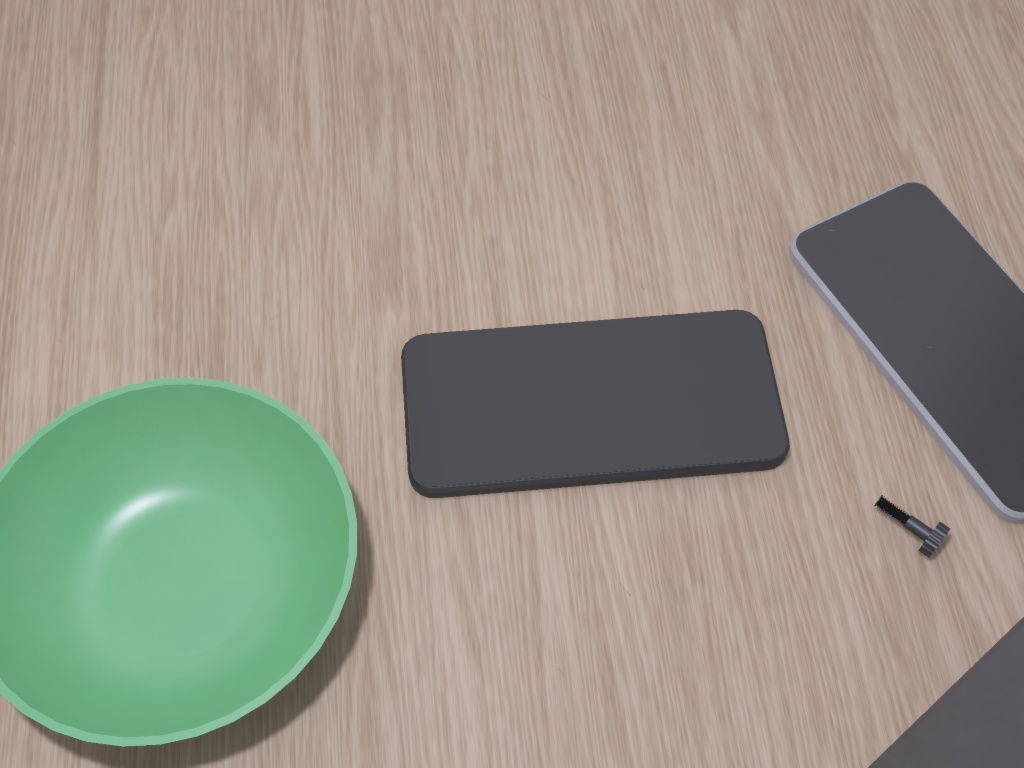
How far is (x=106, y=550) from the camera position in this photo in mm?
502

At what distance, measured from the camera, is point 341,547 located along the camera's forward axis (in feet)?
1.55

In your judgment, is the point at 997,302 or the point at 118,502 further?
the point at 997,302

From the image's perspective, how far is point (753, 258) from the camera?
1.897 feet

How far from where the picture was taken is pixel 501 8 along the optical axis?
0.66 meters

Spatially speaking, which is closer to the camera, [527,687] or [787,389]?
[527,687]

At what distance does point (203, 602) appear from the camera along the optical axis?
0.49m

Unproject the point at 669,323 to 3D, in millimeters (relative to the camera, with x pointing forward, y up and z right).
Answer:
(551, 26, 68)

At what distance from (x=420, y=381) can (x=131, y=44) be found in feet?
0.83

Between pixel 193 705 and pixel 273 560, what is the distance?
0.07 meters

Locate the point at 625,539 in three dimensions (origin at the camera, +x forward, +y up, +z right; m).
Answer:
(0.510, -0.062, 0.045)

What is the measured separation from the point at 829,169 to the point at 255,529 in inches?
12.39

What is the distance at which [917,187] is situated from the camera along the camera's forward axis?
588 millimetres

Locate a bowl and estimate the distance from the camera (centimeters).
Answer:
[168,560], 50.0 centimeters

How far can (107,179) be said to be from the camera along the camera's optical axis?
60.0cm

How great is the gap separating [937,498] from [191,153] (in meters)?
0.37

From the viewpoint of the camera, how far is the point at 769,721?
47.3 cm

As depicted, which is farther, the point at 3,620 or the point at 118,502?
the point at 118,502
